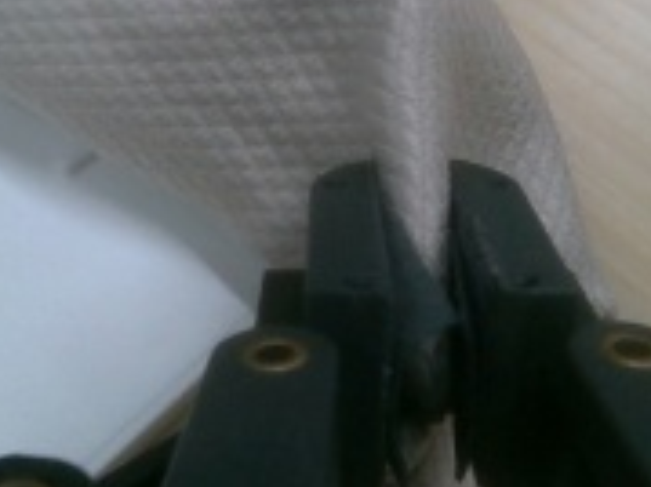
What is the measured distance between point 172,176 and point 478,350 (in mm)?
48

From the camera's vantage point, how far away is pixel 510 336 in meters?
0.074

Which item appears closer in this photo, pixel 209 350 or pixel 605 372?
pixel 605 372

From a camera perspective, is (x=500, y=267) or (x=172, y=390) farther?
(x=172, y=390)

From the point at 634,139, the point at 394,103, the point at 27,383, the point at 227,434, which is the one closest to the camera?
the point at 227,434

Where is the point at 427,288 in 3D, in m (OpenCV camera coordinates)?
(0.011, 0.005, 0.085)

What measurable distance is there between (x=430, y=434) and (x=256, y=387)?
2.7cm

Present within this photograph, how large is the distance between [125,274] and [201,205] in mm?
21

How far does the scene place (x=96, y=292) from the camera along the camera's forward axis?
0.393 ft

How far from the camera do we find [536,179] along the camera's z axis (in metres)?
0.110

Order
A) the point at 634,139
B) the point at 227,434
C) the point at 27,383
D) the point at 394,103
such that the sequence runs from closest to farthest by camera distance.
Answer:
the point at 227,434 → the point at 394,103 → the point at 27,383 → the point at 634,139

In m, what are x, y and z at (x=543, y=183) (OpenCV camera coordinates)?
(0.031, -0.009, 0.111)

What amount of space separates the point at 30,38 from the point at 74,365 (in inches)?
1.85

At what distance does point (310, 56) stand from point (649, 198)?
0.093 metres

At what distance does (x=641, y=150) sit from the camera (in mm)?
163

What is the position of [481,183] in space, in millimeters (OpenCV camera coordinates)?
(19, -7, 93)

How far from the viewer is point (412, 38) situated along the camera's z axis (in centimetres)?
9.2

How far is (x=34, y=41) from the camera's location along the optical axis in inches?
3.78

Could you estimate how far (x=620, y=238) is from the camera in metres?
0.153

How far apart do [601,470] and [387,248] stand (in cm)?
3.4

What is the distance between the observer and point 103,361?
11.7 centimetres

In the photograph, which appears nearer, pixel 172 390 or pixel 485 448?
pixel 485 448

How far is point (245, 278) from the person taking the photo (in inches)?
4.46
